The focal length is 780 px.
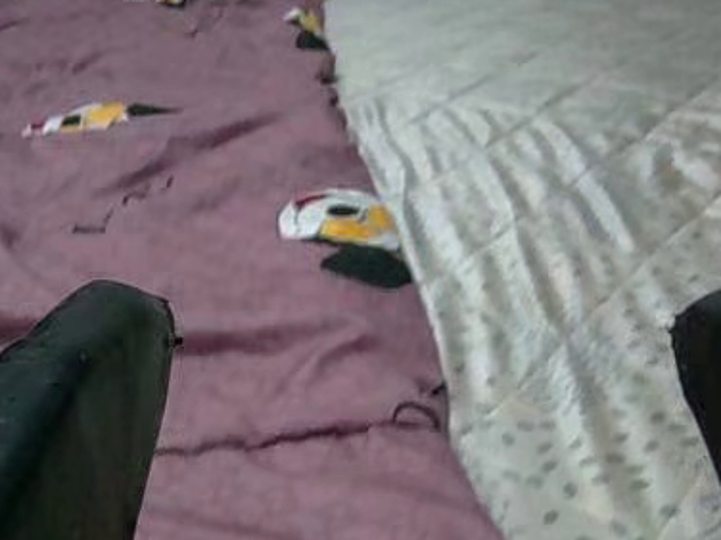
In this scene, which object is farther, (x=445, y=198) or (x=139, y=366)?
(x=445, y=198)

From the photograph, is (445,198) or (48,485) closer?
(48,485)

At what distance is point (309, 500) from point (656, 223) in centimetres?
34.6

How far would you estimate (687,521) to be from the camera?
322mm

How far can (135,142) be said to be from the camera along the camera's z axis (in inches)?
25.70

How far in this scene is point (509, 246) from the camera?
0.524 metres

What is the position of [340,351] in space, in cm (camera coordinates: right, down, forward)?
(-0.9, 4.0, 38.0)

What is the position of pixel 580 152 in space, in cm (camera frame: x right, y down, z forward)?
(18.2, -9.7, 64.2)

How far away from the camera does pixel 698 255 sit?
1.618 feet

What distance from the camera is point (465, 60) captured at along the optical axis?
2.878ft

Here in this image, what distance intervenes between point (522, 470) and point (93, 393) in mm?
308

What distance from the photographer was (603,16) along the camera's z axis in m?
0.990

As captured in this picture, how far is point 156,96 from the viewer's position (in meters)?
0.782

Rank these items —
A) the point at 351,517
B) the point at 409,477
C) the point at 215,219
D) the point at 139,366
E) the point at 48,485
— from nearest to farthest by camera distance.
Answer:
the point at 48,485 → the point at 139,366 → the point at 351,517 → the point at 409,477 → the point at 215,219

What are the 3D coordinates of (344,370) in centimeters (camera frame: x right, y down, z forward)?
(-0.7, 4.7, 36.3)

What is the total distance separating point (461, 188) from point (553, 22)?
0.481 meters

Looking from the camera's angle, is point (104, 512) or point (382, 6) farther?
point (382, 6)

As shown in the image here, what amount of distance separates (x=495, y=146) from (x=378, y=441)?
0.391 metres

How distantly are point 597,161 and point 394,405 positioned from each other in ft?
1.169

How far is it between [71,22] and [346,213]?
2.213 feet

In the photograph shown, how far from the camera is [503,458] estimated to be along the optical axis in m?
0.363

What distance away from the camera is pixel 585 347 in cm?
42.5

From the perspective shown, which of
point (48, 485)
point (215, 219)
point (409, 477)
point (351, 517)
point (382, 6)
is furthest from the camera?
point (382, 6)
